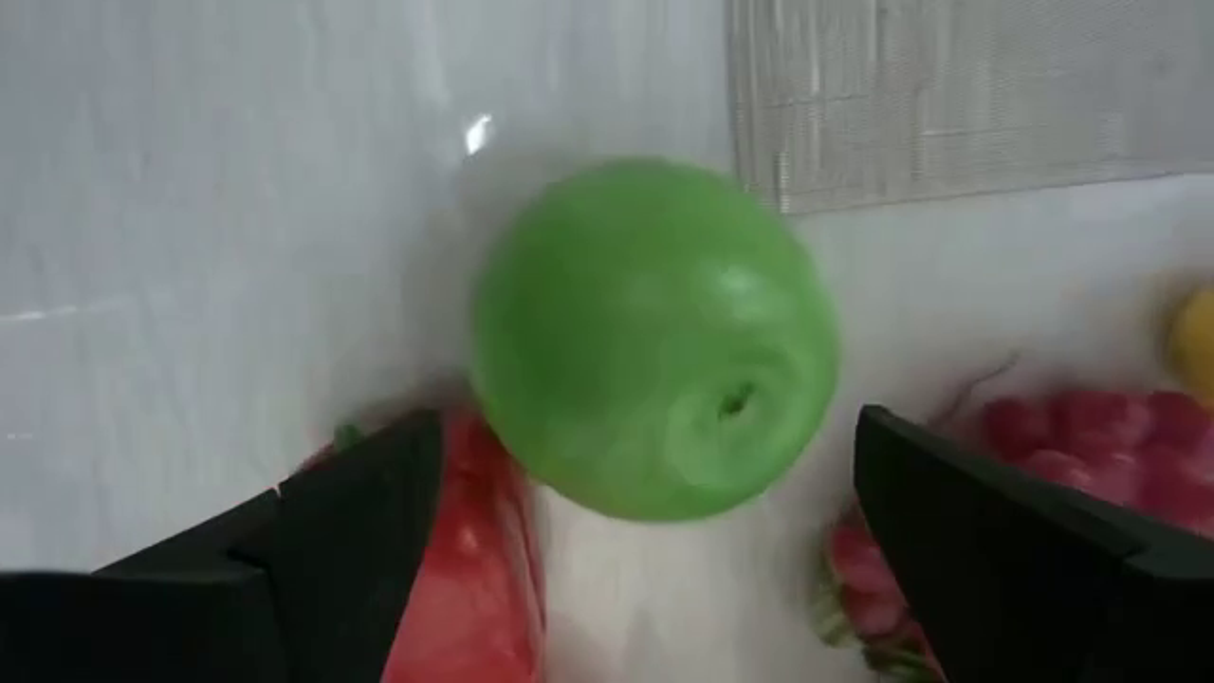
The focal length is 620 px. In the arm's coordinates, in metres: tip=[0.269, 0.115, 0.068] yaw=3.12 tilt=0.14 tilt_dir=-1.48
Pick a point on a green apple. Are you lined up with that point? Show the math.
Green apple: at (655, 338)
Where the gripper would land: (661, 440)
Gap right in the image ≈ -0.001 m
Gap up in the image ≈ 0.019 m
Image right, in the arm's axes = (cos(yaw), sin(yaw)) = (cos(3.12), sin(3.12)) = (-1.000, 0.022)
Image up, in the arm's axes = (-sin(yaw), cos(yaw)) = (-0.022, -1.000)
Move = gap right × image right + gap up × image up = -0.001 × (-1.000, 0.022) + 0.019 × (-0.022, -1.000) = (0.001, -0.019) m
Target = tip + move = (0.269, 0.115) + (0.001, -0.019) = (0.270, 0.096) m
Length of the move = √(0.001² + (-0.019)²) = 0.019 m
Lined up (within 0.02 m)? 0.019 < 0.02, so yes
